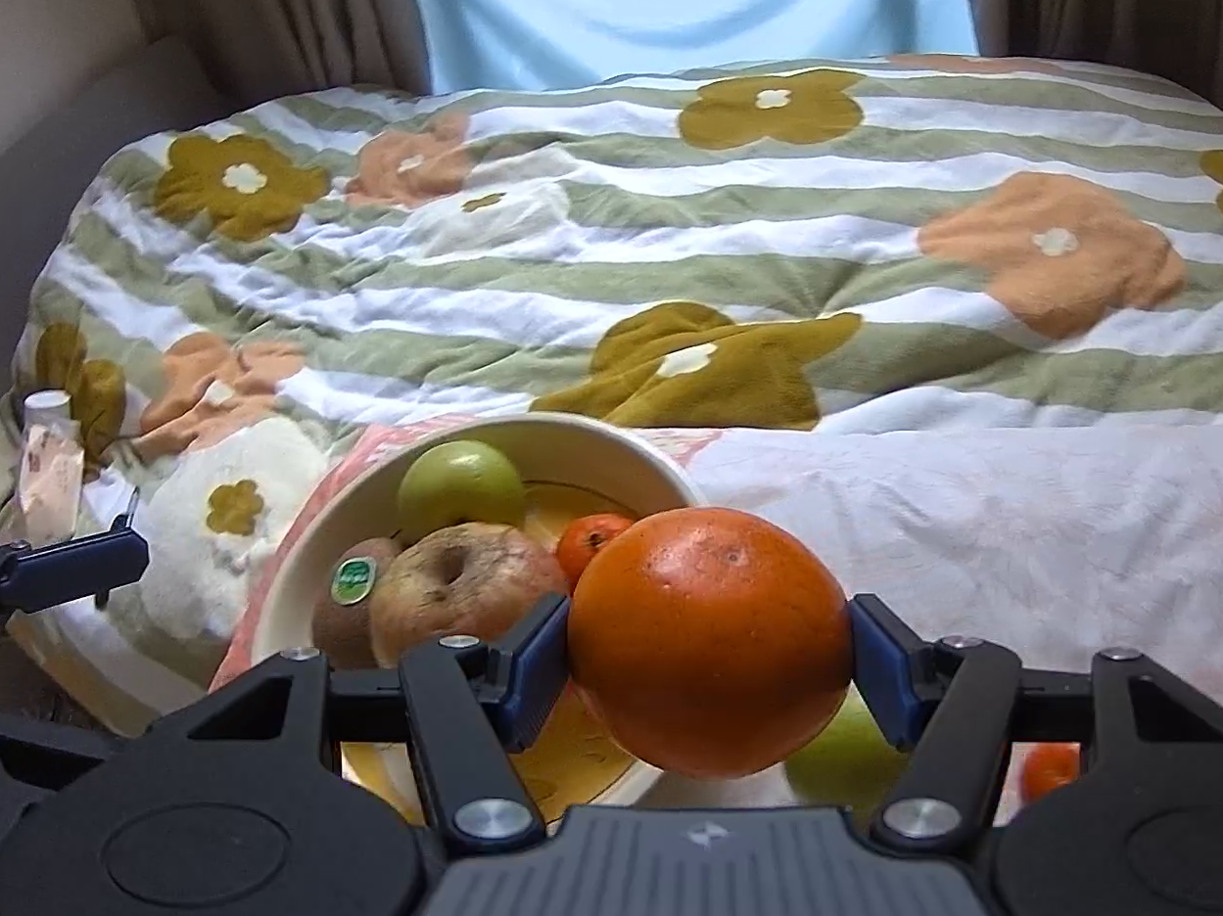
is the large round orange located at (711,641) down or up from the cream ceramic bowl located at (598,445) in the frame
down
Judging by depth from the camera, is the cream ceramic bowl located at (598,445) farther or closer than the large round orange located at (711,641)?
farther
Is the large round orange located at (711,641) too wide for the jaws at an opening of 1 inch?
Yes.
